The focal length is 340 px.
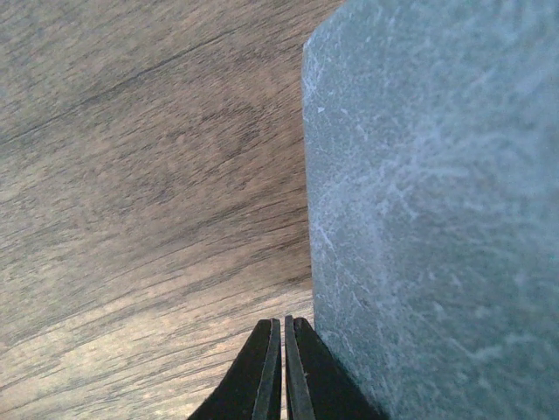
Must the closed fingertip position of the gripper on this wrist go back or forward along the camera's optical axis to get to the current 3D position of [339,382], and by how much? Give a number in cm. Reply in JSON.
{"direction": "back", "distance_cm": 3.6}

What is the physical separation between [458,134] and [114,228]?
0.355 feet

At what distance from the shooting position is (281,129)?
3.85 inches

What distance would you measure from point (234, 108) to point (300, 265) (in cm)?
5.1

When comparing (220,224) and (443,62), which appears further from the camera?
(220,224)

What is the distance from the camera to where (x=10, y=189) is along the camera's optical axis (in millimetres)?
120

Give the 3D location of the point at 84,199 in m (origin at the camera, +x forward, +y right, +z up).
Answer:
(0.115, -0.068, 0.004)

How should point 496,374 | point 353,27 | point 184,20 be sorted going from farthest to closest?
point 184,20 > point 353,27 > point 496,374

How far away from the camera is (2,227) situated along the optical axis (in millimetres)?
125

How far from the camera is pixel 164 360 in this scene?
0.126 metres

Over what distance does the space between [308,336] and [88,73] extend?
10.0cm

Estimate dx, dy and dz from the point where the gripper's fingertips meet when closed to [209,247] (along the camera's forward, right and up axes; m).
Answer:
(0.016, -0.025, 0.024)

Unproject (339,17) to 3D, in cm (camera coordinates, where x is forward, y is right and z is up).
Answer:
(7.8, 1.3, 4.5)

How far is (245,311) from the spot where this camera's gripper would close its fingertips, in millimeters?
24

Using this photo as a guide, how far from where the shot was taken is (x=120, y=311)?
0.124 meters

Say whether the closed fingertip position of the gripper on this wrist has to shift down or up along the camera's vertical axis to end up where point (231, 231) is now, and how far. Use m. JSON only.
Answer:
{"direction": "up", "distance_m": 0.029}

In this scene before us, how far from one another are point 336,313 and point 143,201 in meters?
0.072

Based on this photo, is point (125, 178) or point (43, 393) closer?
point (125, 178)

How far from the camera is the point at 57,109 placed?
0.357 feet

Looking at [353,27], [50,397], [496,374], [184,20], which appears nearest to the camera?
[496,374]

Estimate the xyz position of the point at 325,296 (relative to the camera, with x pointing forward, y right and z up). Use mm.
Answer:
(83, 10, -20)

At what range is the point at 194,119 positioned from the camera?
102 millimetres

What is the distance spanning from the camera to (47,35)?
0.339 feet

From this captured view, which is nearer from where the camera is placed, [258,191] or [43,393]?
[258,191]

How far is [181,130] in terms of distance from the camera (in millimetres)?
103

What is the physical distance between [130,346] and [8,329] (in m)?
0.054
